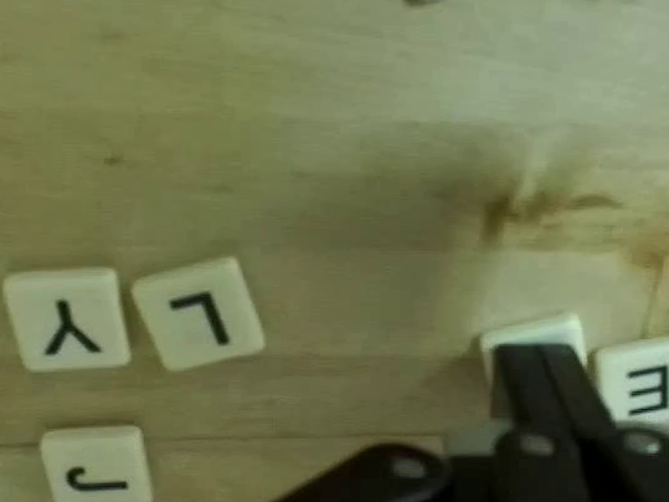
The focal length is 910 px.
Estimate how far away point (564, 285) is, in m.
0.168
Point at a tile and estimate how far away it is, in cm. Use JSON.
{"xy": [196, 307], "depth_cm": 15.9}
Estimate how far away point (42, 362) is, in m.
0.162
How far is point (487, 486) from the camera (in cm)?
12.6
